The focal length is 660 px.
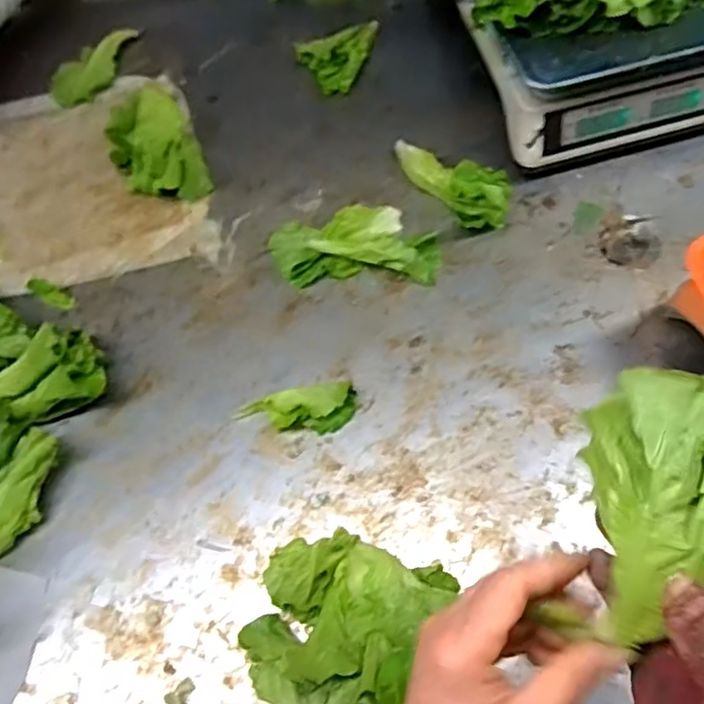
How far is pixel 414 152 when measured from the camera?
691mm

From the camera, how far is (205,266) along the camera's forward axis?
2.241 ft

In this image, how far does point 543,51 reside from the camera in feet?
2.045

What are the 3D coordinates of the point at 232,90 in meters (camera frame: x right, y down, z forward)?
(-0.125, -0.279, 0.796)

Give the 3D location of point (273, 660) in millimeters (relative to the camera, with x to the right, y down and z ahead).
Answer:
(-59, 233, 477)

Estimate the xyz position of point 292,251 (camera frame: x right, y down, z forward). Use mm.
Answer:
(-53, -92, 671)

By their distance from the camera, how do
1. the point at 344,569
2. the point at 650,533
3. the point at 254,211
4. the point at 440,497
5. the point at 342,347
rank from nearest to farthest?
the point at 650,533 < the point at 344,569 < the point at 440,497 < the point at 342,347 < the point at 254,211

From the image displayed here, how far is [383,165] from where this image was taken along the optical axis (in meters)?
0.731

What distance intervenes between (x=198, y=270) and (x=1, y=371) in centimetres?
19.3

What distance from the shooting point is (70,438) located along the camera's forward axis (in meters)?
0.612

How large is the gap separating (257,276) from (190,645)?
0.343 m

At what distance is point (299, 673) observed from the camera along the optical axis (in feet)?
1.424

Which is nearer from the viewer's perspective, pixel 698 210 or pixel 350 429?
pixel 350 429

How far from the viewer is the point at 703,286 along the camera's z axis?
0.473 m

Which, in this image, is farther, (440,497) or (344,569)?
(440,497)

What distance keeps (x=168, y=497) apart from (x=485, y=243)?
1.228 ft

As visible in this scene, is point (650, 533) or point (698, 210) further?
point (698, 210)

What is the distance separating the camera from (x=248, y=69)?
80.5 centimetres

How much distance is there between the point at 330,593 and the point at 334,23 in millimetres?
654

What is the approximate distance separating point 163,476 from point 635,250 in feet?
1.593

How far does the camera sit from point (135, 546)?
550 millimetres

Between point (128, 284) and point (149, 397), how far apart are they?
0.125 m

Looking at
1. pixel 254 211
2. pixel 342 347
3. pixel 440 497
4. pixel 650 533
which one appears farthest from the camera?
pixel 254 211
